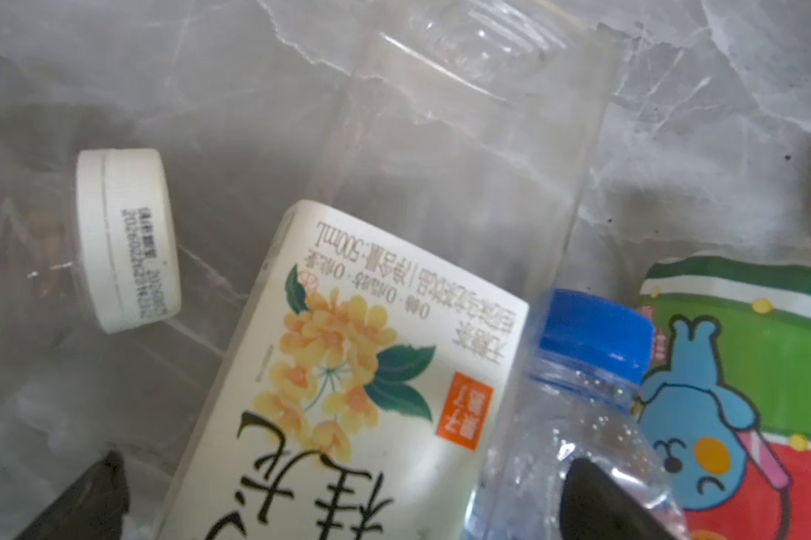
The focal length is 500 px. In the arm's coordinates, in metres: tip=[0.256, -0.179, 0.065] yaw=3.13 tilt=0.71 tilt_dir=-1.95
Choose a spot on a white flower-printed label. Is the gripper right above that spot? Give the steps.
White flower-printed label: at (355, 357)
Where the gripper would land: (337, 486)
Error right in the picture ≈ 0.004 m
Error up in the picture ≈ 0.023 m
Picture right, in the arm's axes = (cos(yaw), sin(yaw)) = (cos(3.13), sin(3.13)) = (-1.000, 0.012)
Picture up, in the arm's axes = (-sin(yaw), cos(yaw)) = (-0.012, -1.000)
Move = error right × picture right + error up × picture up = 0.004 × (-1.000, 0.012) + 0.023 × (-0.012, -1.000) = (-0.004, -0.023) m
Goal = tip + move = (0.256, -0.179) + (-0.004, -0.023) = (0.252, -0.202) m
Length of the move = √((-0.004)² + (-0.023)²) = 0.023 m
Lined up (within 0.02 m)? 0.023 ≥ 0.02, so no
